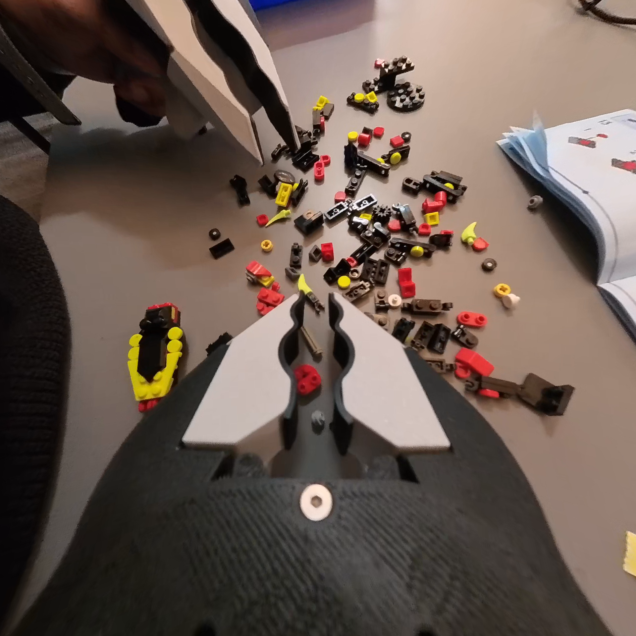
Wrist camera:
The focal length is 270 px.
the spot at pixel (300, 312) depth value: 126 mm.
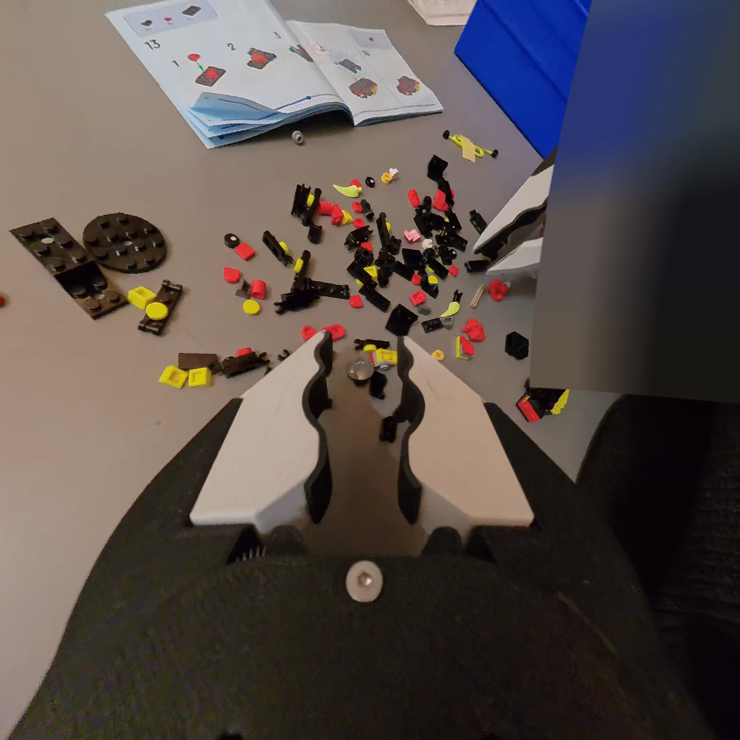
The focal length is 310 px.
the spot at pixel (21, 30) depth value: 164 mm.
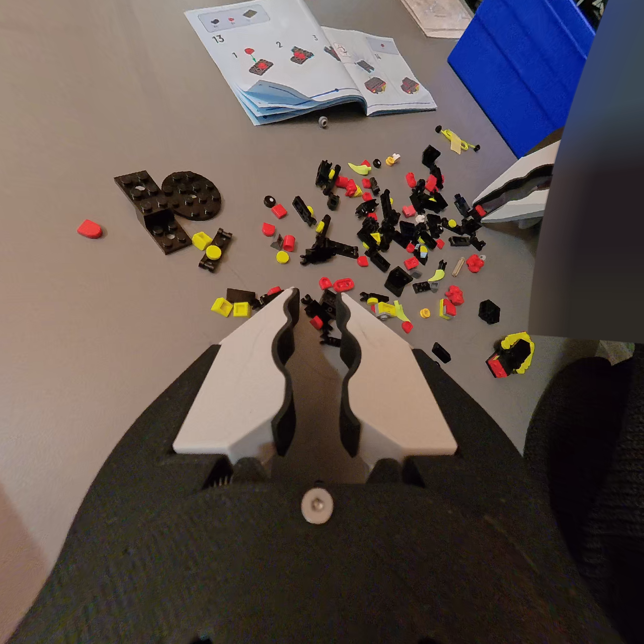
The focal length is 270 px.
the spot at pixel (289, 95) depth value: 206 mm.
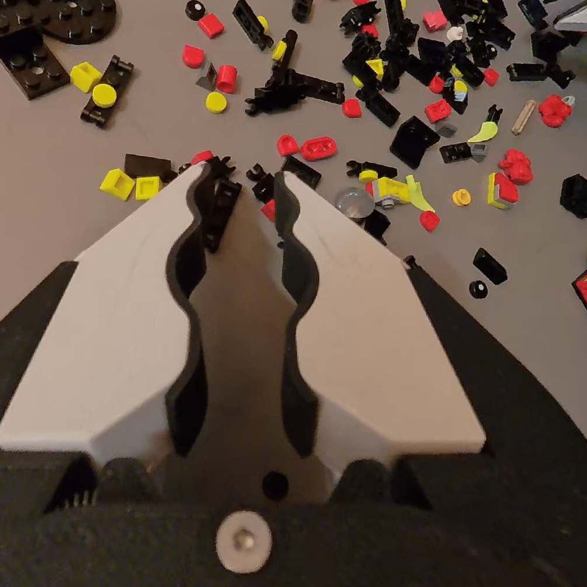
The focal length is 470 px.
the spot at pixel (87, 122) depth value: 150 mm.
